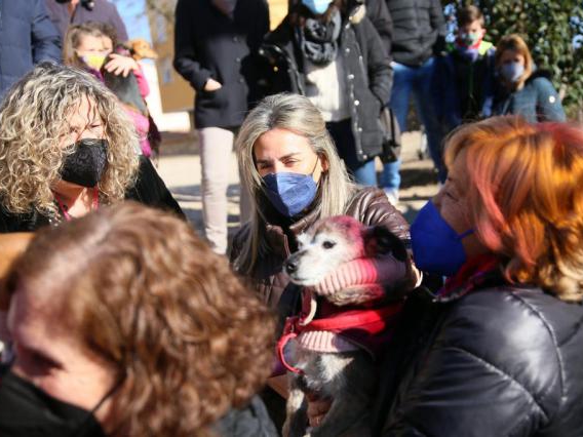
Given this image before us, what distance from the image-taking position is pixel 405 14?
19.6ft

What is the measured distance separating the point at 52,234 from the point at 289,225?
1607 mm

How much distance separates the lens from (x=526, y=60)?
215 inches

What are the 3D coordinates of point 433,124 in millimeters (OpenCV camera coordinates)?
(1353, -894, 6382)

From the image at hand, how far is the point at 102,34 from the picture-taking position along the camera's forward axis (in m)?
4.83

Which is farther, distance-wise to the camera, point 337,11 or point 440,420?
point 337,11

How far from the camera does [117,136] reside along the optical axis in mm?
2800

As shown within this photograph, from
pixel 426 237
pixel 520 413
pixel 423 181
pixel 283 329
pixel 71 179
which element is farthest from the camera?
pixel 423 181

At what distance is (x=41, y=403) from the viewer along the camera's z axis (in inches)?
47.7

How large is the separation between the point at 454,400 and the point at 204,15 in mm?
4234

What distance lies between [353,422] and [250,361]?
713mm

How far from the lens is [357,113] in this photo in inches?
191

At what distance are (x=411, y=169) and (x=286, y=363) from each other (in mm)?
7532

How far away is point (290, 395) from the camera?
213 centimetres

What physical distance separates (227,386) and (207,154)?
4.05 m

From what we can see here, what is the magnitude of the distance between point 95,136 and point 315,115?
912mm

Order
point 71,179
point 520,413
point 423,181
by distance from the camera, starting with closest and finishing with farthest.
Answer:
point 520,413, point 71,179, point 423,181

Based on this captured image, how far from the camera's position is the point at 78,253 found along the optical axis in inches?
46.3

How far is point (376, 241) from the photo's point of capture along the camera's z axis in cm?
195

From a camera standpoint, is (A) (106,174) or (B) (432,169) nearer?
(A) (106,174)

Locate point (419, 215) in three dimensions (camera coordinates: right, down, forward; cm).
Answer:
(38, -1, 198)

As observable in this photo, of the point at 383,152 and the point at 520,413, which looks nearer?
the point at 520,413

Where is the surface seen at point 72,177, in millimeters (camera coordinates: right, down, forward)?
(-874, -162, 2688)
